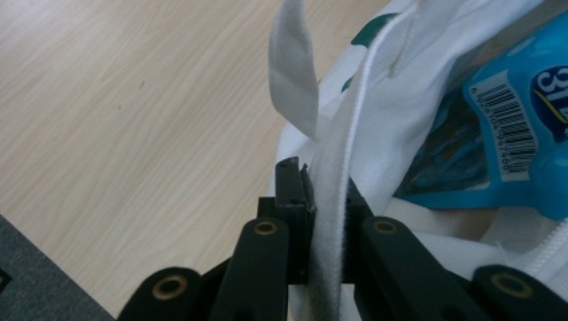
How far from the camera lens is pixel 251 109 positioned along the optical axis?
12.17 inches

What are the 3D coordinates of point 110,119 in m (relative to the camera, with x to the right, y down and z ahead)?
(-0.182, -0.043, 0.302)

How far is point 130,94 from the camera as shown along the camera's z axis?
307mm

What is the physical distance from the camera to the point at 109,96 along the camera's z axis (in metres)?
0.306

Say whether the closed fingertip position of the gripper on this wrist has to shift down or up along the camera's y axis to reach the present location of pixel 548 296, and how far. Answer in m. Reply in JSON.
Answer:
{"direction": "down", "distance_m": 0.017}

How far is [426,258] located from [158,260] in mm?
280

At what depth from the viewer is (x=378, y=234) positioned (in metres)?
0.069

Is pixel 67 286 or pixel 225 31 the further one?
pixel 67 286

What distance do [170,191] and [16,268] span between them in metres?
0.995

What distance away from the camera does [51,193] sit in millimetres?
289

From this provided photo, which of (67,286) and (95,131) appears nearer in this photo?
(95,131)

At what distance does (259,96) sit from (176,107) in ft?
0.290

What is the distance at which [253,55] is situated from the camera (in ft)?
1.044

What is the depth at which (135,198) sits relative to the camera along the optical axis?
0.291 metres

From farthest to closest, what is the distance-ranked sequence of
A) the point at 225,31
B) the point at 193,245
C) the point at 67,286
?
1. the point at 67,286
2. the point at 225,31
3. the point at 193,245

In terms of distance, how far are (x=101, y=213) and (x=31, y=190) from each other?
0.075 meters

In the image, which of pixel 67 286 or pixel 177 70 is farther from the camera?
pixel 67 286

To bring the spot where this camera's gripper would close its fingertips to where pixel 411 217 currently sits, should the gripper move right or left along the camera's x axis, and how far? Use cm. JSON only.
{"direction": "right", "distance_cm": 11.3}

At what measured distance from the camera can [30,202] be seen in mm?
288

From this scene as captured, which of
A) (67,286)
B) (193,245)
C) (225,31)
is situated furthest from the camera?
(67,286)

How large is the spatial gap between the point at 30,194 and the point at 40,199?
1.2cm

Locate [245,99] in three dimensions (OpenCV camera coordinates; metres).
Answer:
(-0.041, -0.065, 0.311)

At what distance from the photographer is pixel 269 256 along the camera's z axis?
0.063m

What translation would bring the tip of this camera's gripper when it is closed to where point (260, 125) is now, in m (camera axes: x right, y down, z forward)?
(-0.034, -0.045, 0.193)

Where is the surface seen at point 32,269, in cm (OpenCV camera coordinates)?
(-79.2, 34.3, 90.9)

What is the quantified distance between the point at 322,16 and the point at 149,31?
19.3 centimetres

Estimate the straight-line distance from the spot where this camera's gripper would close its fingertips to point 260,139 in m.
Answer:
0.196
